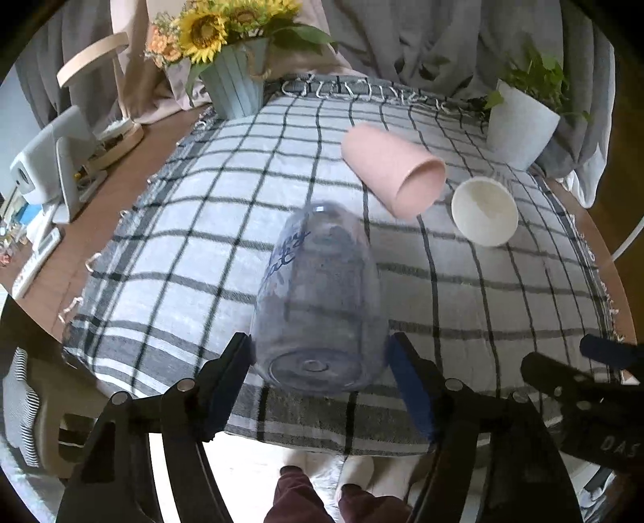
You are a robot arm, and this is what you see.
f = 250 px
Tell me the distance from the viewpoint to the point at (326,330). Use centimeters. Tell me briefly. The depth of the point at (326,330) is 10.1cm.
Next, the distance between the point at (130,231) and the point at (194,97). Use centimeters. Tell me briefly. Measured point to point, the point at (130,231) and the point at (194,97) are 49.6cm apart.
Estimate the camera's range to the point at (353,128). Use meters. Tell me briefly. The camera is separated from the point at (353,128) by 0.246m.
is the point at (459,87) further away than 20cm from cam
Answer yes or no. Yes
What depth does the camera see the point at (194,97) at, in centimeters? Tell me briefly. The distance from the camera to the point at (194,97) is 47.7cm.
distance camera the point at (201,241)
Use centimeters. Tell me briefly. The point at (201,241) is at a depth of 22.7cm.
